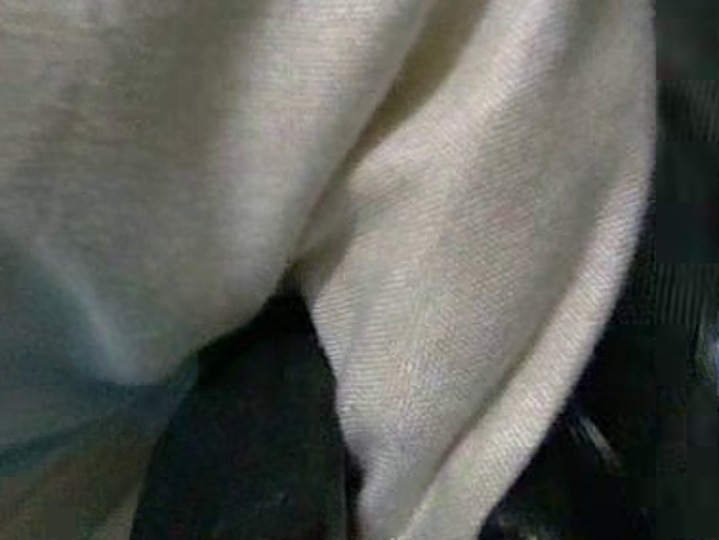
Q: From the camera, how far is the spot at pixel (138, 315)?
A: Somewhere near 2.5 inches.
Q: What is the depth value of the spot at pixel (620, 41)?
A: It's 2.6 inches away.
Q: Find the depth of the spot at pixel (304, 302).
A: It's about 2.8 inches away.
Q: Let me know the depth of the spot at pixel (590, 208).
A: 2.6 inches.
